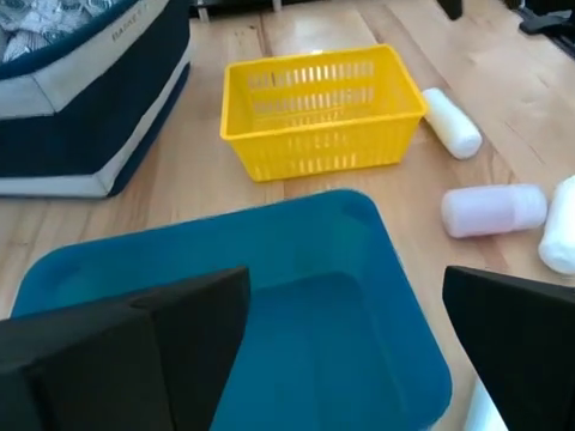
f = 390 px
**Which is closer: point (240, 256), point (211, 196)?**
point (240, 256)

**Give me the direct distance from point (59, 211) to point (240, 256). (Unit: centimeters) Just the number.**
18.8

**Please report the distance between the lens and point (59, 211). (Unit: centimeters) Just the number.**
33.8

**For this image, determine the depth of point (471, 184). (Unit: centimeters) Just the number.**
30.0

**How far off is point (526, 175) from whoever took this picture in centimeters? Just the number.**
29.9

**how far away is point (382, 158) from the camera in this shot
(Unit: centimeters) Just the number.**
31.8

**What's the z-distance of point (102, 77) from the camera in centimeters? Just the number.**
28.5

